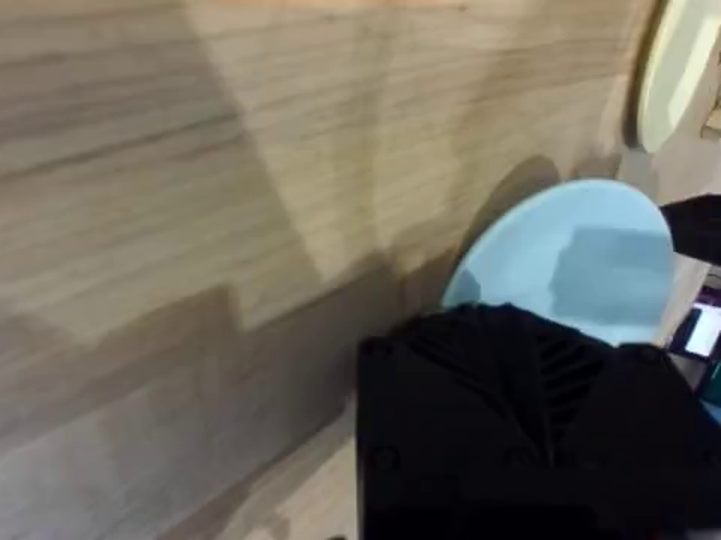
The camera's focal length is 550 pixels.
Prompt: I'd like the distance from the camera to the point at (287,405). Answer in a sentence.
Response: The depth is 15.1cm.

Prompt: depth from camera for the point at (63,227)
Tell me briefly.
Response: Close to 8.6cm.

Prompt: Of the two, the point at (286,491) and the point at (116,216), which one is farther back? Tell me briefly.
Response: Probably the point at (286,491).

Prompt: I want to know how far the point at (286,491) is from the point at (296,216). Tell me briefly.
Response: Roughly 9.0cm in a straight line.

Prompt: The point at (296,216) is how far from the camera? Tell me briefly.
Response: Around 12.6cm.

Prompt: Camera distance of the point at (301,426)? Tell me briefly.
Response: 16.0cm from the camera.

